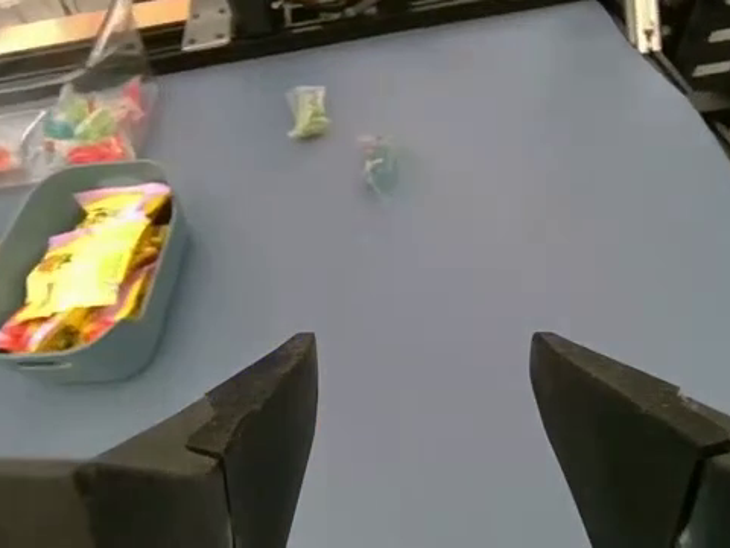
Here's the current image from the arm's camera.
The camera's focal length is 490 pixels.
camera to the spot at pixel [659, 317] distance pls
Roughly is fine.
30 cm
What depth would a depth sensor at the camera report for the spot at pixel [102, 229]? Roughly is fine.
34 cm
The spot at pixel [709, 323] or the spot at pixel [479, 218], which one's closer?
The spot at pixel [709, 323]
